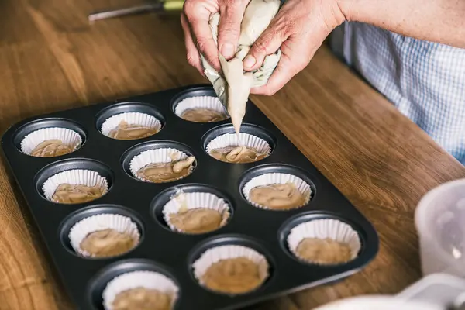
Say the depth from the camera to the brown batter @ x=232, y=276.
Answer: 865 mm
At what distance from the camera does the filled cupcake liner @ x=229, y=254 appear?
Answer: 884 mm
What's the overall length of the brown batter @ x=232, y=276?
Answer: 52 mm
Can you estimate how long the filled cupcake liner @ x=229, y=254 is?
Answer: 66 mm
